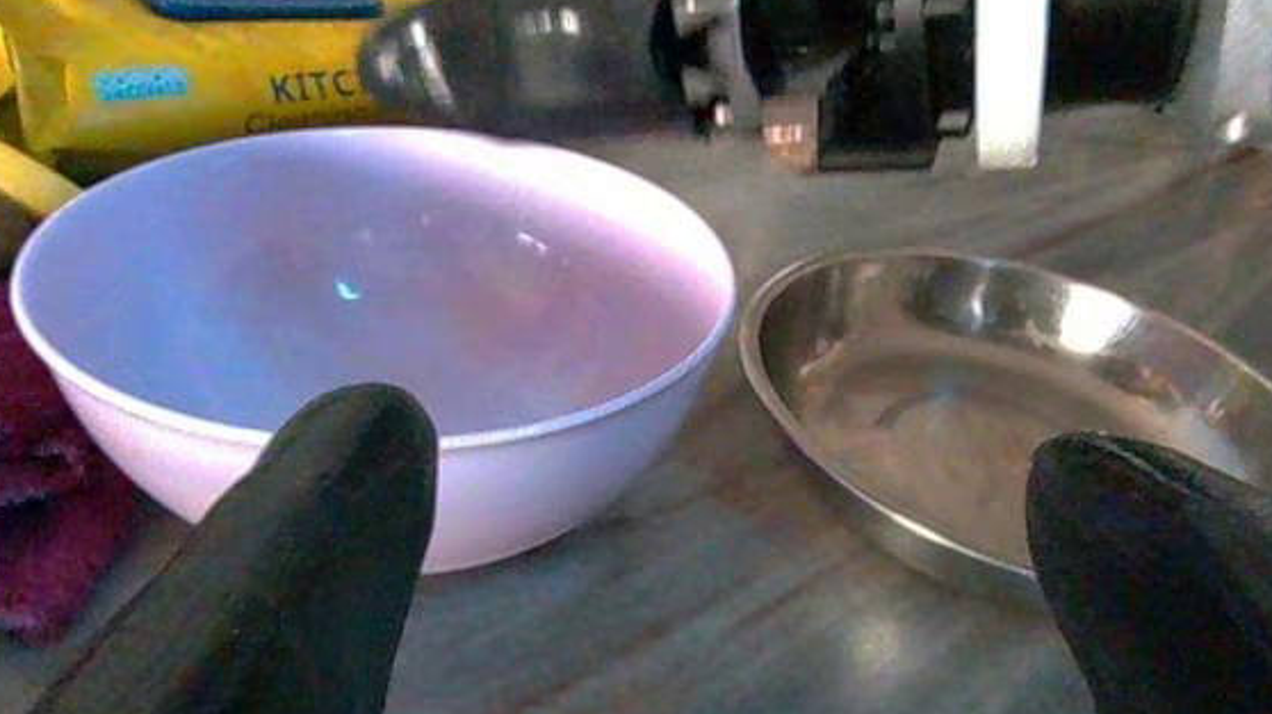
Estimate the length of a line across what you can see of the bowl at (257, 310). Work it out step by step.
True size ≈ 13.1 cm
Edges: (18, 261), (692, 400)
Size in the image = √((692 - 18)² + (400 - 261)²) = 688 px
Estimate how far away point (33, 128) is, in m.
0.29
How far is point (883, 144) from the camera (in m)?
0.18
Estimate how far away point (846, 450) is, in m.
0.25
